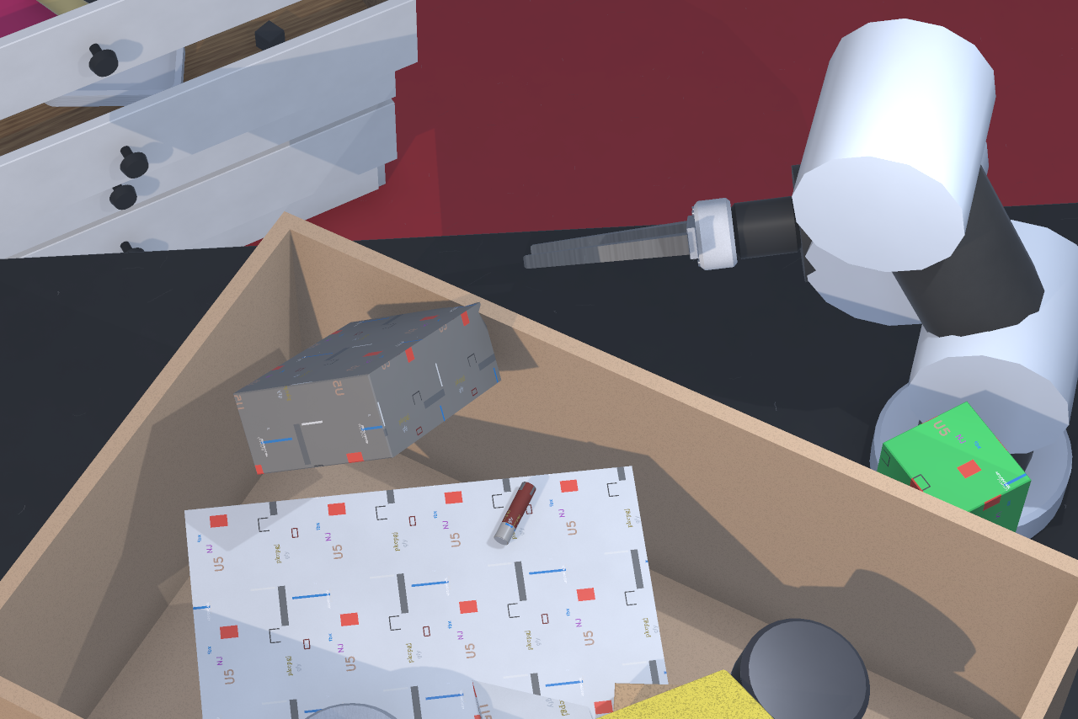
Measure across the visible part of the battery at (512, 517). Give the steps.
True size ≈ 4.5 cm
Opposite edges: (500, 542), (530, 483)
Apparent size = √((530 - 500)² + (542 - 483)²) = 66 px
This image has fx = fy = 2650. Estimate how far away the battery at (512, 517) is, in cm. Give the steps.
Depth = focal length · true size / apparent size = 2650 · 4.5 / 66 = 180.7 cm
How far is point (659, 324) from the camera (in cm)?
202.7
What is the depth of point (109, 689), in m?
1.832
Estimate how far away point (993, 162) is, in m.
3.030
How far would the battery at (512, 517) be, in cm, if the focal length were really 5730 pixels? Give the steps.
Depth = focal length · true size / apparent size = 5730 · 4.5 / 66 = 390.7 cm
